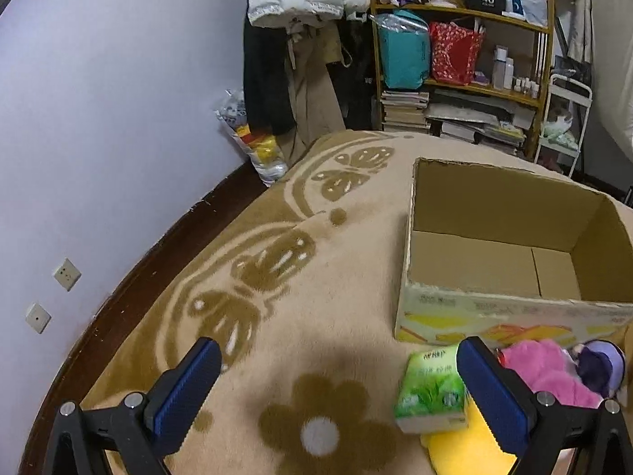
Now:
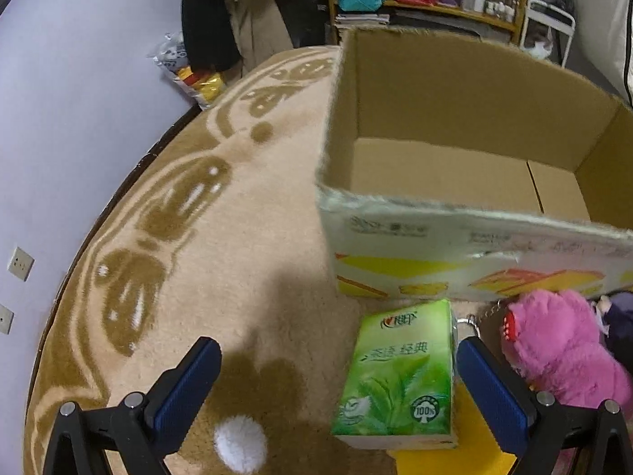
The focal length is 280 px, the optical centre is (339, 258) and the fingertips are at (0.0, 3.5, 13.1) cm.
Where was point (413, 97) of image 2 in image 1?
[451, 205]
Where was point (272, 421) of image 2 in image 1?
[344, 421]
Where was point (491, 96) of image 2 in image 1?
[507, 204]
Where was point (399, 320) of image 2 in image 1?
[435, 354]
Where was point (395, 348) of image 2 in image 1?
[432, 369]
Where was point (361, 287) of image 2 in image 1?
[412, 335]
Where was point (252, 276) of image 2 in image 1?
[335, 323]
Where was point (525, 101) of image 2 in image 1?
[531, 206]
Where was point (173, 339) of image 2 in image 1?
[269, 364]
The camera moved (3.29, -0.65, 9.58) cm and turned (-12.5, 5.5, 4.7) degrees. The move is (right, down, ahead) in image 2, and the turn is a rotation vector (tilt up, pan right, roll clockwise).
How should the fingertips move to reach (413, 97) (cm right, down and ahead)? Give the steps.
Same point in image 1: (451, 205)
Lens distortion: too large to triangulate
Depth by eye ≈ 18.1 cm
Right of the camera ≈ 5.6 cm
Down from the camera ≈ -12.2 cm
From the fingertips = (right, down, depth) − fingertips = (5.6, -12.2, 18.1) − (0.0, 3.5, 13.1) = (5.6, -15.7, 5.0) cm
Would the fingertips close on that exact spot? no
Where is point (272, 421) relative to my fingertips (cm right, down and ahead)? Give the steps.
Same point in image 1: (344, 421)
Lens distortion: large, but it has little effect on this depth
With the camera's turn undone = (344, 421) rotated by (12.5, -5.5, -4.7) degrees = (328, 348)
Parallax in y = 348 − 421 = -73 px
Pixels from centre = 348 − 258 = 90 px
Depth = (focal length × move down − pixels from centre × move ahead) / parallax = (280 × (-0.65) − 90 × 9.58) / (-73) = (-182 − 862.2) / (-73) = -1044.2 / (-73) = 14.3 cm
Right of the camera ≈ -4.0 cm
Down from the camera ≈ 9.8 cm
From the fingertips = (right, down, depth) − fingertips = (-4.0, 9.8, 14.3) − (0.0, 3.5, 13.1) = (-4.0, 6.3, 1.2) cm
Would the fingertips close on that exact spot? no
